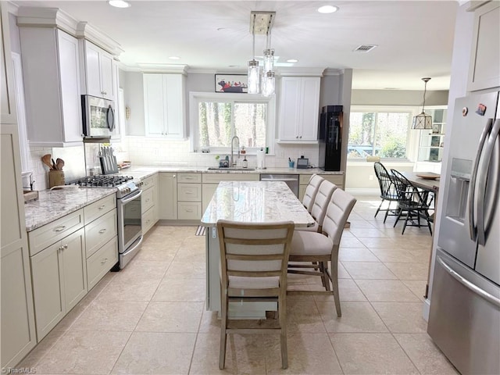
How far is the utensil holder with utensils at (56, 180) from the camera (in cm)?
315.6
